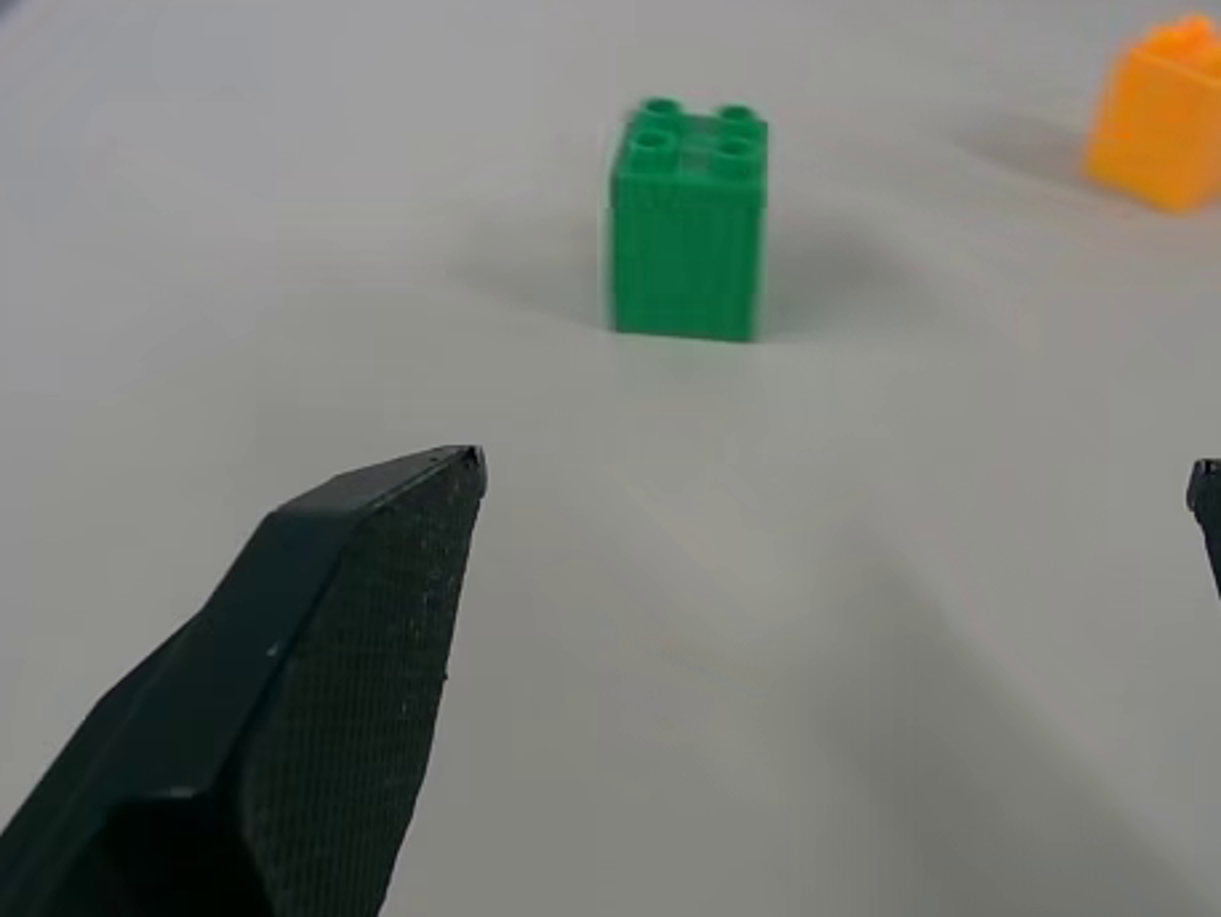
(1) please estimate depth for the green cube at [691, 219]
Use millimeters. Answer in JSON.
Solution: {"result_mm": 204}
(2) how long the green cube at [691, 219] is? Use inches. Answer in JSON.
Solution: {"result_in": 1.9}
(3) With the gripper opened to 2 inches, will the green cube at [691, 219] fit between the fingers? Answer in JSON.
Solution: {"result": true}
